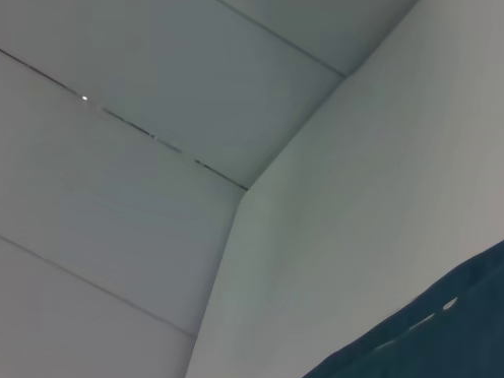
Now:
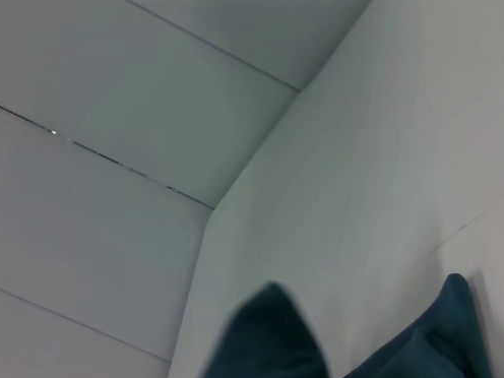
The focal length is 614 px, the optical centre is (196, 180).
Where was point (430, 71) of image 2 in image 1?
[495, 68]
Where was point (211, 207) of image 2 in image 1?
[244, 188]
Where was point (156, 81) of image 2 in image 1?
[197, 56]
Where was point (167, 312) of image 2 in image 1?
[191, 289]
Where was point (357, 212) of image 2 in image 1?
[405, 209]
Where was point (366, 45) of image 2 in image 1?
[421, 33]
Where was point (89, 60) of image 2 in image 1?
[131, 30]
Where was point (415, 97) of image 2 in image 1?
[476, 93]
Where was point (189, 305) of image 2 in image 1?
[214, 284]
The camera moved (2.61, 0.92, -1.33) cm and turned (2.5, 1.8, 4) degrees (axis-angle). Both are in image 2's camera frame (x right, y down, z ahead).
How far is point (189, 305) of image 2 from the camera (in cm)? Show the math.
In image 1: (214, 284)
Lens distortion: small
With the camera's turn undone = (214, 284) rotated by (-2.5, -1.8, -4) degrees = (203, 311)
Parallax in x = 203 − 189 = 14 px
Pixels from centre = 203 − 196 = 7 px
Depth = (focal length × move right − pixels from centre × move ahead) / parallax = (614 × 2.61 − 7 × (-1.33)) / 14 = (1602.54 − (-9.31)) / 14 = 1611.85 / 14 = 115.1 cm
